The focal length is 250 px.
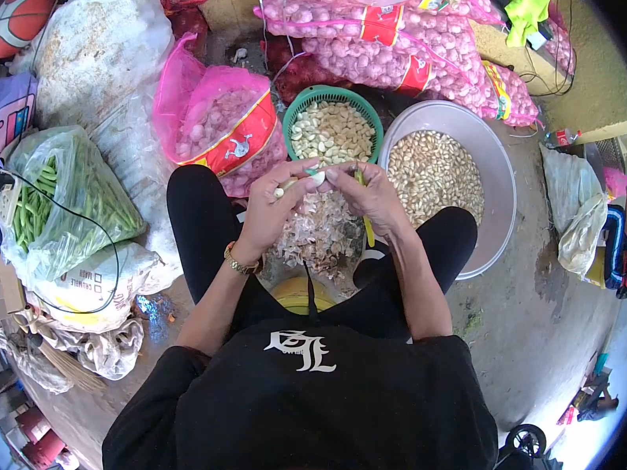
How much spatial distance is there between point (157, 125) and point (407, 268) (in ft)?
1.950

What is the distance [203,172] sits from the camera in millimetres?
408

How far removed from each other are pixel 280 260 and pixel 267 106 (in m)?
0.508

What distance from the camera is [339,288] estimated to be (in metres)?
0.856

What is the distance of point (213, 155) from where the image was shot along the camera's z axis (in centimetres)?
52.1

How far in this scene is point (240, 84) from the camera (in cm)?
51.6

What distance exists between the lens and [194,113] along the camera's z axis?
0.514 m

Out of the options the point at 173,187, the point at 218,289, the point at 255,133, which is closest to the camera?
the point at 218,289

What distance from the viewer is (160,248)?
1.791ft

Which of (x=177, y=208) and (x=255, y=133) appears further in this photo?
(x=255, y=133)

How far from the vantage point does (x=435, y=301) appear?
12.88 inches

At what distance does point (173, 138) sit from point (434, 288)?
624 mm

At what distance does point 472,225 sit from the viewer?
1.316 feet

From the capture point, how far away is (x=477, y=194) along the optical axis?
81.7 centimetres

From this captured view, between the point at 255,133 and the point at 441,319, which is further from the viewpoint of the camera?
the point at 255,133

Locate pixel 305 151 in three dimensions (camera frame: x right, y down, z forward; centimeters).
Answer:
(-2.3, -26.2, 73.9)

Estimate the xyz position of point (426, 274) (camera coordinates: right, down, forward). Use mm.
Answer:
(167, 57, 329)

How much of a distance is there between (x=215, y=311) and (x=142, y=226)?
13.35 inches

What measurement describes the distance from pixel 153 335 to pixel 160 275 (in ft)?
1.516

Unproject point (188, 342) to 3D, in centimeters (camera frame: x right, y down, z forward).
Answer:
(-17.9, 15.8, 29.6)

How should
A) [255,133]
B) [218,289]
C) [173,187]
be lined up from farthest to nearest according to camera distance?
[255,133]
[173,187]
[218,289]

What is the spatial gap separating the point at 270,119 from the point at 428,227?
0.433 m
